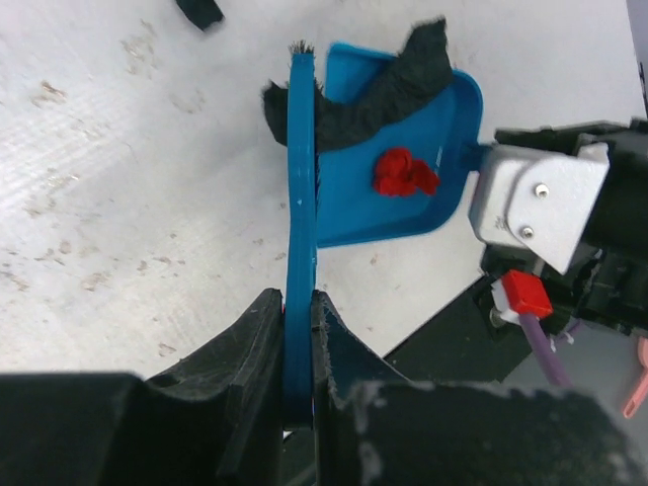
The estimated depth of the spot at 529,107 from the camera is 48 cm.
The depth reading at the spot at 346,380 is 8 cm.
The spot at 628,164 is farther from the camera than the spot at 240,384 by 16 cm.
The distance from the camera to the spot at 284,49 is 35 cm.
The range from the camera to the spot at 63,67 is 29 cm.
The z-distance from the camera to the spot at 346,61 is 26 cm.
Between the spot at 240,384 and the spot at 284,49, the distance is 34 cm.
